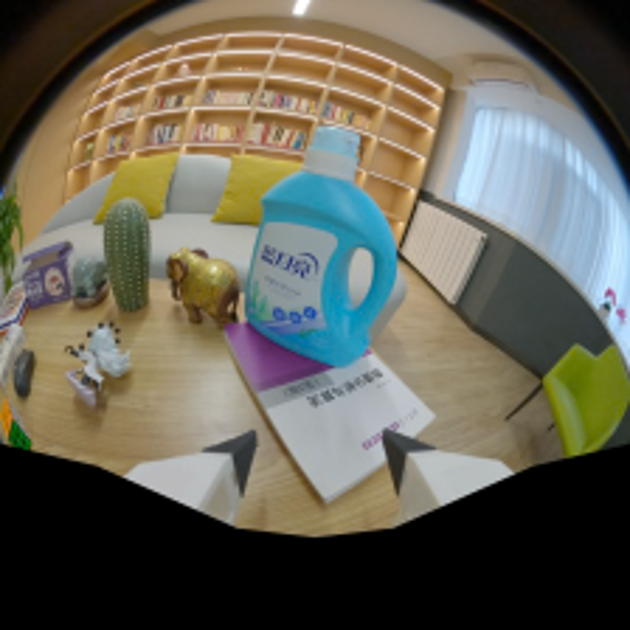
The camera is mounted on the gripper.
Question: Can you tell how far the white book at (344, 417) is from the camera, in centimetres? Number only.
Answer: 26.0

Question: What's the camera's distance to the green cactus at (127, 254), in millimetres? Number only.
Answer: 267

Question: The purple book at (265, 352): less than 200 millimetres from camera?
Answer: no

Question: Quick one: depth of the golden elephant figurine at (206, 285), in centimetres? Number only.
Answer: 30.9

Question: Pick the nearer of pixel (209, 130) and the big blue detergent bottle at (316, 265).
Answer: big blue detergent bottle at (316, 265)

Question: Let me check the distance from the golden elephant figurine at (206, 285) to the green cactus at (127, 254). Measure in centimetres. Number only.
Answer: 13.7

